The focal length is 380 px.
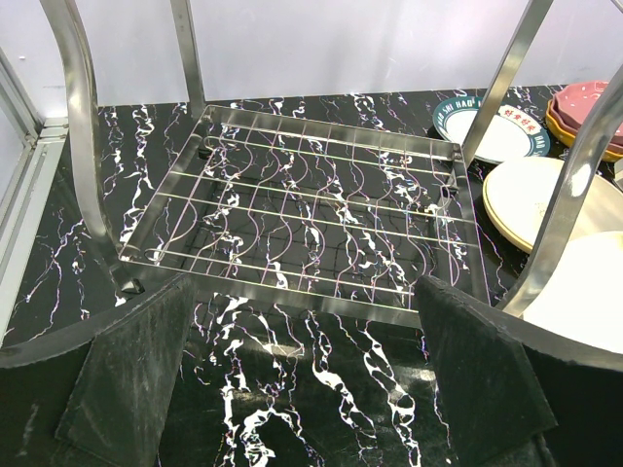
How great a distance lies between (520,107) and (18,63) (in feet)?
2.90

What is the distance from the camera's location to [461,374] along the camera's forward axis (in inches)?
4.24

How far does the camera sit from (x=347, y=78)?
2.347 feet

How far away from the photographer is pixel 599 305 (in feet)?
1.48

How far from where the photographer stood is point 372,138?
1.816 feet

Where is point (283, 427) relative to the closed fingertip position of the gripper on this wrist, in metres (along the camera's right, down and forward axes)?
(-0.025, 0.158, 0.201)

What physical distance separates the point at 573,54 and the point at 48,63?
98.2cm

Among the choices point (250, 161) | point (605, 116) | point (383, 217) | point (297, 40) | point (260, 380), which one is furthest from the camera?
point (297, 40)

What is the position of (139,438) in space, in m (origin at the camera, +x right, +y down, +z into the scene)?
(-0.046, 0.053, 0.099)

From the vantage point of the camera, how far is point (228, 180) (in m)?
0.56

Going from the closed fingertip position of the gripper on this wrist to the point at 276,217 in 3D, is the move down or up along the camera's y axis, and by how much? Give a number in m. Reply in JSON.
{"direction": "up", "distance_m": 0.046}

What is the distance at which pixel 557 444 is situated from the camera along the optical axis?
0.07 meters

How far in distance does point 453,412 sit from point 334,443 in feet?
0.88

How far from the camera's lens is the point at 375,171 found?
591 mm

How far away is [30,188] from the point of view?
0.54 metres

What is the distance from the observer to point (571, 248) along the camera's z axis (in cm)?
49.9

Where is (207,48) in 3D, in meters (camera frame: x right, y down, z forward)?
(-0.173, -0.311, 0.619)

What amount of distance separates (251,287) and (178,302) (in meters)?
0.23

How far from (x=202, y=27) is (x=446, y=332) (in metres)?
0.63

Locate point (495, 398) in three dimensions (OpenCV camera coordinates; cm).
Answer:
(4.3, 3.8, 8.8)

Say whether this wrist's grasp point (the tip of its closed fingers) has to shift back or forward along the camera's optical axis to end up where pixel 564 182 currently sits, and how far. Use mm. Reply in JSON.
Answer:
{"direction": "forward", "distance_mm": 130}

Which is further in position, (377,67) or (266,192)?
(377,67)

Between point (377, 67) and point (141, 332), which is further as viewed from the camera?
point (377, 67)

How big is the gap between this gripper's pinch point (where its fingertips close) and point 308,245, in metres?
0.34

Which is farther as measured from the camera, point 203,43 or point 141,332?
point 203,43

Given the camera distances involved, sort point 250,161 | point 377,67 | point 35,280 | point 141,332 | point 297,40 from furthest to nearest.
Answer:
point 377,67 → point 297,40 → point 250,161 → point 35,280 → point 141,332

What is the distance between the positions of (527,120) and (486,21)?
7.66 inches
